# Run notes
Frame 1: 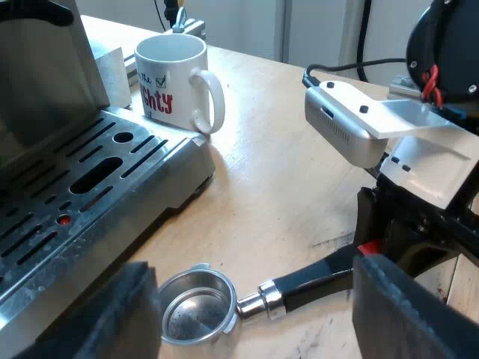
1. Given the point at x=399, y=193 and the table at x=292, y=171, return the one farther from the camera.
table at x=292, y=171
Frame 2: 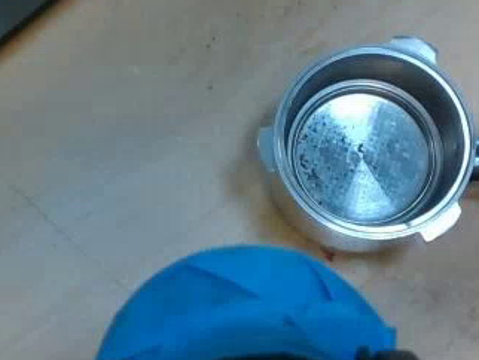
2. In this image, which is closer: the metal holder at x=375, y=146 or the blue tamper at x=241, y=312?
blue tamper
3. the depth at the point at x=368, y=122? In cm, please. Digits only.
28
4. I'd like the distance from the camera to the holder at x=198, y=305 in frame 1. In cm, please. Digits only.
32
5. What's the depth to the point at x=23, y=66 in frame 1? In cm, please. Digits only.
39
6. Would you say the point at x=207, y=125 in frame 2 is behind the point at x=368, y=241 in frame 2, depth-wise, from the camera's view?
yes
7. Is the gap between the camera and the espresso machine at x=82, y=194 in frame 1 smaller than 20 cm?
no
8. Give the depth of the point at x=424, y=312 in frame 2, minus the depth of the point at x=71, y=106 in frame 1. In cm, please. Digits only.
-16
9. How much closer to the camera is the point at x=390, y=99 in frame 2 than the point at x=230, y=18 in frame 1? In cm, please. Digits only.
117
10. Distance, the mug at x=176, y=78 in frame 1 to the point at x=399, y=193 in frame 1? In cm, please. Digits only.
29
